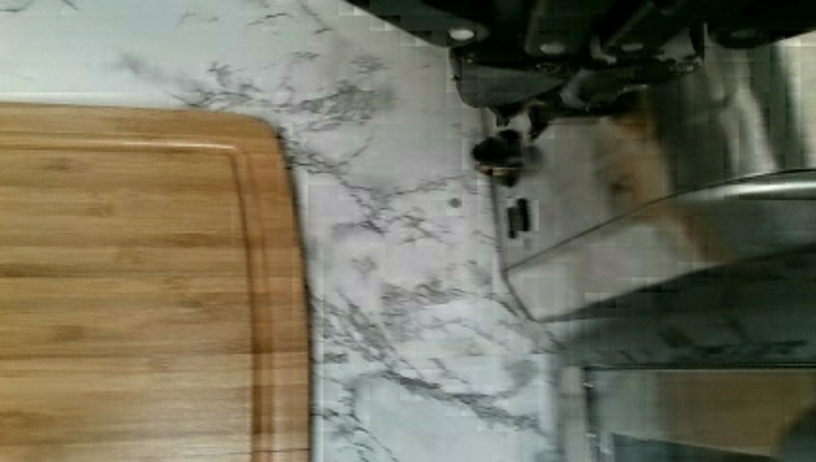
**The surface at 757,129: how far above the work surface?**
Approx. 177 mm.

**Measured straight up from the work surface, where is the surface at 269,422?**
Approx. 19 mm.

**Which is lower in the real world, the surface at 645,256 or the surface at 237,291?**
The surface at 237,291.

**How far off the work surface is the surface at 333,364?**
Approx. 0 mm.

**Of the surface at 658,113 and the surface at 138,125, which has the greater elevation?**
The surface at 658,113.

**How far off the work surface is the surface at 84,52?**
Approx. 0 mm.

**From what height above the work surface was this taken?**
Approx. 319 mm.

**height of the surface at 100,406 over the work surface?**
Approx. 19 mm.

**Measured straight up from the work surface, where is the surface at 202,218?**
Approx. 19 mm.

